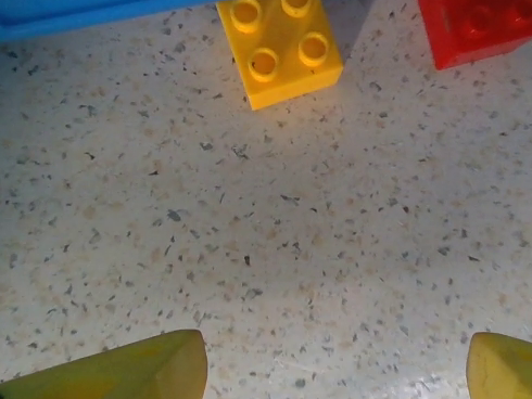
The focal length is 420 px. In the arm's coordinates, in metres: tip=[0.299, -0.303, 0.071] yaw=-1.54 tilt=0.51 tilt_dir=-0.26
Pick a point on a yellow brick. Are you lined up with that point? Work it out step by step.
Yellow brick: pixel (281, 43)
Spot straight below the gripper: (311, 297)
Gap right in the picture: about -0.011 m
Gap up in the picture: about 0.082 m
Picture right, in the arm's axes = (cos(yaw), sin(yaw)) = (cos(-1.54), sin(-1.54)) = (0.031, -1.000)
Picture up, in the arm's axes = (-sin(yaw), cos(yaw)) = (1.000, 0.031)
Move = gap right * picture right + gap up * picture up = -0.011 * (0.031, -1.000) + 0.082 * (1.000, 0.031) = (0.082, 0.014) m
Goal = tip + move = (0.299, -0.303) + (0.082, 0.014) = (0.381, -0.289) m
Distance to move = sqrt(0.082^2 + 0.014^2) = 0.083 m
Lined up (within 0.02 m)? 0.083 >= 0.02, so no
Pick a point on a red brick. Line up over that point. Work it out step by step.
Red brick: pixel (481, 5)
Spot straight below the gripper: (311, 297)
Gap right in the picture: about 0.053 m
Gap up in the picture: about 0.097 m
Picture right, in the arm's axes = (cos(yaw), sin(yaw)) = (cos(-1.54), sin(-1.54)) = (0.031, -1.000)
Picture up, in the arm's axes = (-sin(yaw), cos(yaw)) = (1.000, 0.031)
Move = gap right * picture right + gap up * picture up = 0.053 * (0.031, -1.000) + 0.097 * (1.000, 0.031) = (0.099, -0.050) m
Goal = tip + move = (0.299, -0.303) + (0.099, -0.050) = (0.398, -0.353) m
Distance to move = sqrt(0.099^2 + (-0.050)^2) = 0.111 m
Lined up before the move (within 0.02 m)? 0.111 >= 0.02, so no
